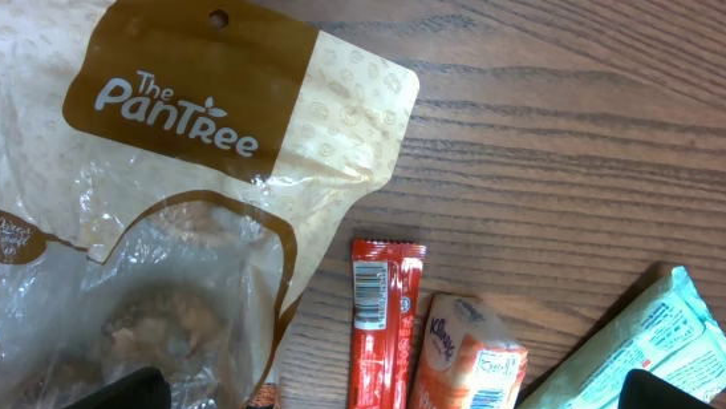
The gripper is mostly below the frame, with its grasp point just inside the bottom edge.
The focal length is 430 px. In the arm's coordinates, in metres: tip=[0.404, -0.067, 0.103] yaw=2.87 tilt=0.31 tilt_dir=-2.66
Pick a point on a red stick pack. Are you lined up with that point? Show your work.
Red stick pack: at (385, 260)
Going straight down, the gripper lands at: (331, 256)
Gap right in the picture ≈ 0.024 m
Gap up in the picture ≈ -0.001 m
Picture right, in the arm's axes = (cos(yaw), sin(yaw)) = (cos(2.87), sin(2.87)) = (-0.963, 0.268)
Picture up, in the arm's axes = (-sin(yaw), cos(yaw)) = (-0.268, -0.963)
Move = gap right × picture right + gap up × picture up = 0.024 × (-0.963, 0.268) + (-0.001) × (-0.268, -0.963) = (-0.023, 0.007) m
Target = tip + move = (0.404, -0.067) + (-0.023, 0.007) = (0.381, -0.060) m
Length of the move = √((-0.023)² + 0.007²) = 0.024 m
Lined up (within 0.02 m)? 0.024 ≥ 0.02, so no
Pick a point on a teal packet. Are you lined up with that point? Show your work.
Teal packet: at (662, 339)
Going straight down, the gripper lands at: (331, 256)
Gap right in the picture ≈ 0.170 m
Gap up in the picture ≈ -0.047 m
Picture right, in the arm's axes = (cos(yaw), sin(yaw)) = (cos(2.87), sin(2.87)) = (-0.963, 0.268)
Picture up, in the arm's axes = (-sin(yaw), cos(yaw)) = (-0.268, -0.963)
Move = gap right × picture right + gap up × picture up = 0.170 × (-0.963, 0.268) + (-0.047) × (-0.268, -0.963) = (-0.151, 0.091) m
Target = tip + move = (0.404, -0.067) + (-0.151, 0.091) = (0.253, 0.024) m
Length of the move = √((-0.151)² + 0.091²) = 0.176 m
Lined up (within 0.02 m)? 0.176 ≥ 0.02, so no
